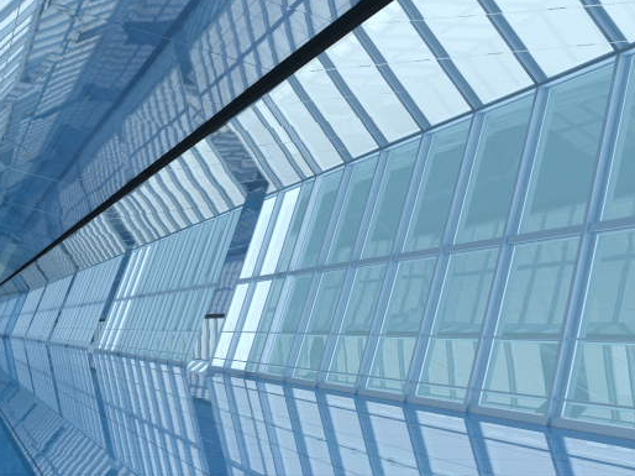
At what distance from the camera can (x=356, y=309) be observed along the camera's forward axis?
38.1 m

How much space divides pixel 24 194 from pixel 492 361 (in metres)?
18.4

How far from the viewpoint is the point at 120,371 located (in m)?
24.1

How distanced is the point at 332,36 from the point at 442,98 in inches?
208

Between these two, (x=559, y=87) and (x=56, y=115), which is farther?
(x=559, y=87)

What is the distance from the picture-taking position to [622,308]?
1617 inches

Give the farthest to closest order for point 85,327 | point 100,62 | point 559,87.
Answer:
1. point 85,327
2. point 559,87
3. point 100,62

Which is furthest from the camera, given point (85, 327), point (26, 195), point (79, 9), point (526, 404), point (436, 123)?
point (85, 327)

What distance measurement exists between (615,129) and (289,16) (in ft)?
18.3

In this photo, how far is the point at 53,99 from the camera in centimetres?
1476

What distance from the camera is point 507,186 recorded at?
4033 centimetres

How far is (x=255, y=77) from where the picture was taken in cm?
1157

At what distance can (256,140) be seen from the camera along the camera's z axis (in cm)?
1656

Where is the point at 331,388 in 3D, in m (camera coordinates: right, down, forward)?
(0.23, 2.53, 19.49)

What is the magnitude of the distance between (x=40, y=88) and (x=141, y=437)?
6.66 m

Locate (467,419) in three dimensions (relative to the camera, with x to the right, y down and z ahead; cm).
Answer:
(173, 202, 1309)

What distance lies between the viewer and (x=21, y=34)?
11.8 m

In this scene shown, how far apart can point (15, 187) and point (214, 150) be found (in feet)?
30.0

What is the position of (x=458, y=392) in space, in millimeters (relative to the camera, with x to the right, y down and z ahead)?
(4600, 4829, 36775)

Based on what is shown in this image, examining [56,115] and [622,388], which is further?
[622,388]

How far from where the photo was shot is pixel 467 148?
17144mm

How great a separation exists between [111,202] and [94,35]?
13.2 metres

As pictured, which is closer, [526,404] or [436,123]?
[436,123]
